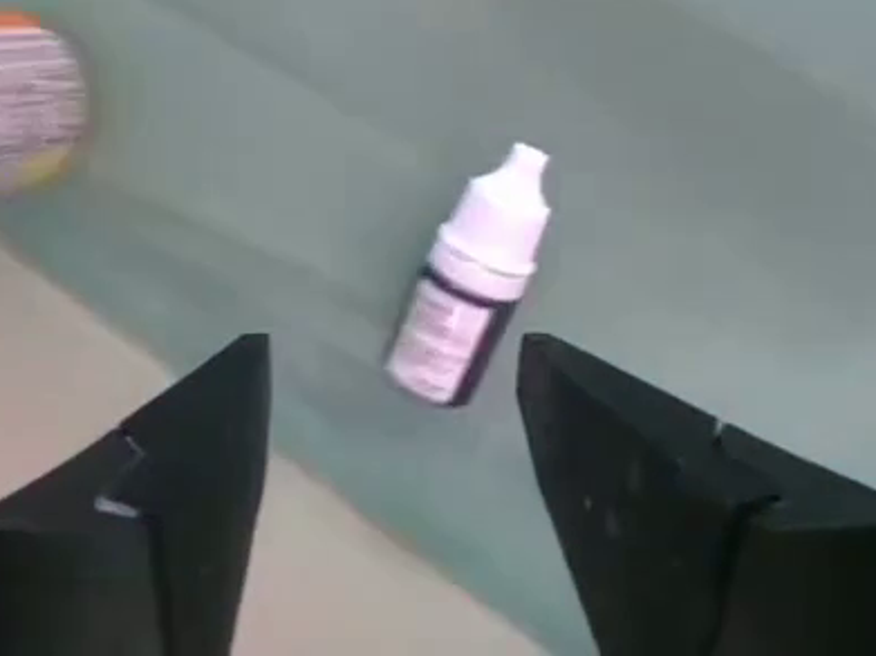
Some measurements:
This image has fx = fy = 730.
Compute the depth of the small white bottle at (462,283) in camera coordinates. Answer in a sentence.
It's 0.129 m away.
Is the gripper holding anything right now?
No, its two black fingers are open and not gripping anything.
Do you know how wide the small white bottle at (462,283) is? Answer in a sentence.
I'd estimate 0.020 m.
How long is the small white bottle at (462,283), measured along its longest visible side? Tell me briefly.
Around 0.051 m, longest side.
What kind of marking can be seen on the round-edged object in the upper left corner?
It has rows of fine lines that look like blurry printed text.
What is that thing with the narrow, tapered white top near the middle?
It looks like a small dropper bottle.
